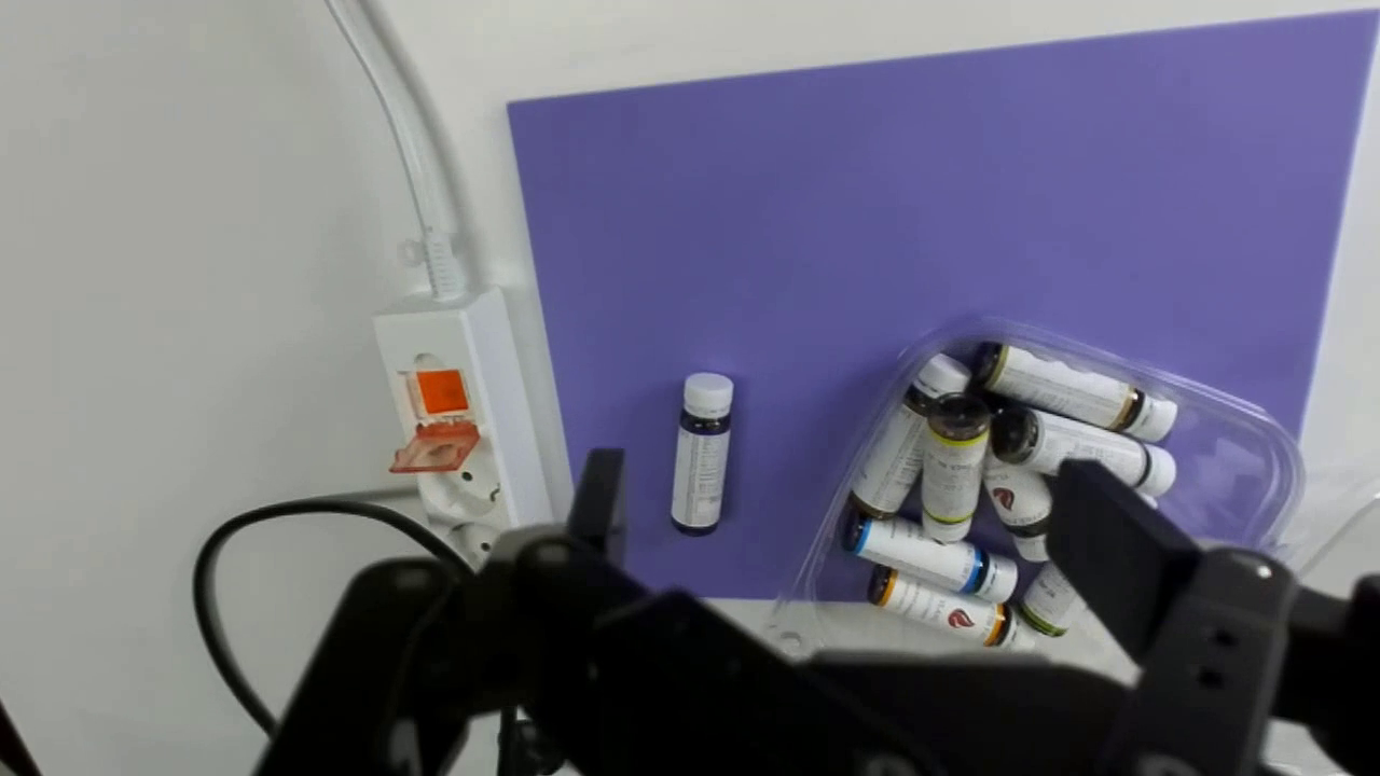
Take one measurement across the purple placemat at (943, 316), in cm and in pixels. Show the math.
True size ≈ 32.7 cm
Edges: (553, 359), (1329, 274)
Size in the image = √((1329 - 553)² + (359 - 274)²) = 781 px
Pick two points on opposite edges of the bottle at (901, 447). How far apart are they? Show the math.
True size ≈ 8.0 cm
Edges: (866, 513), (949, 357)
Size in the image = √((949 - 866)² + (513 - 357)²) = 177 px
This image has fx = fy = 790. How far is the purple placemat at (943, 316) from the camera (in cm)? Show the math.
Depth = focal length × true size / size in the image = 790 × 32.7 / 781 = 33.1 cm
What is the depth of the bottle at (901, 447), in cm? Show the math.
Depth = focal length × true size / size in the image = 790 × 8.0 / 177 = 35.7 cm
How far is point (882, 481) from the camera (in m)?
0.351
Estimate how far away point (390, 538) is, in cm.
45.0
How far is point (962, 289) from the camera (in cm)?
33.7
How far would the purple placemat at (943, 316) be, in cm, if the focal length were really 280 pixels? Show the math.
Depth = focal length × true size / size in the image = 280 × 32.7 / 781 = 11.7 cm
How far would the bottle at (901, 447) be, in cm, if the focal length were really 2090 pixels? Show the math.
Depth = focal length × true size / size in the image = 2090 × 8.0 / 177 = 94.5 cm
